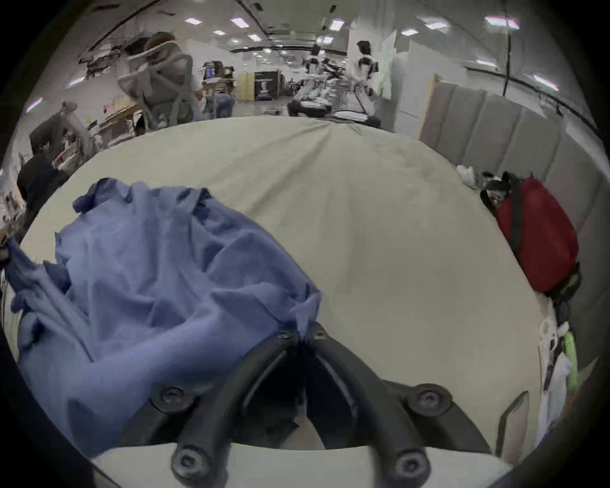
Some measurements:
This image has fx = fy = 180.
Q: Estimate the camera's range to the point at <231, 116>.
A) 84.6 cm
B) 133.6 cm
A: B)
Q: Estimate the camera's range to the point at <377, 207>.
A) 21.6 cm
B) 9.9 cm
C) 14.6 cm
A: A)
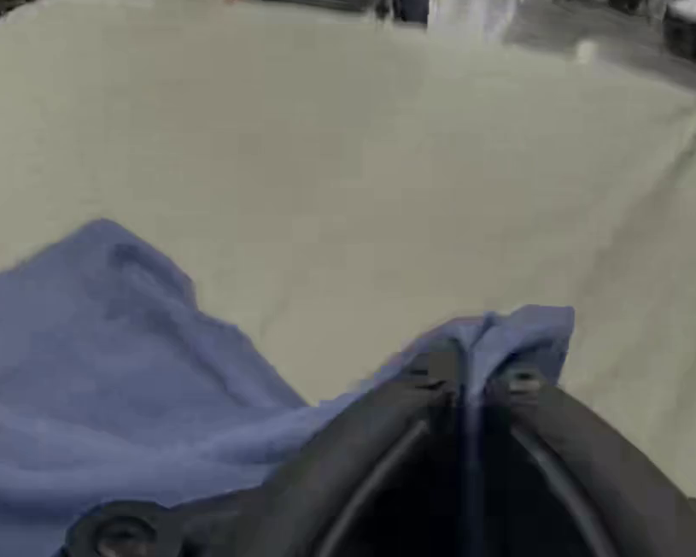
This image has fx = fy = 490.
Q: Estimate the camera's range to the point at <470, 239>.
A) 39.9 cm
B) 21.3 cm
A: A)
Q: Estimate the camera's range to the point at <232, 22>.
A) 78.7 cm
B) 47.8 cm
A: A)
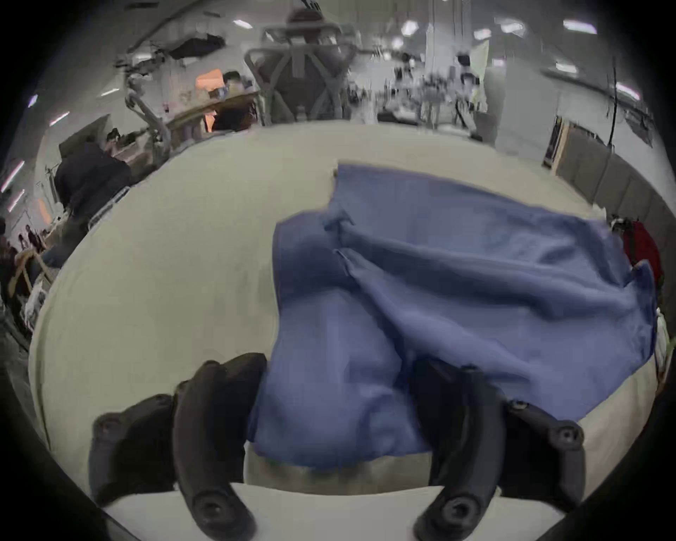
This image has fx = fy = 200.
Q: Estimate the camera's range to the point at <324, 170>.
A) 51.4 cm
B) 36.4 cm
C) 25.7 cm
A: C)
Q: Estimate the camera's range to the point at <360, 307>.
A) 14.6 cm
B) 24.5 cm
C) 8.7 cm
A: A)
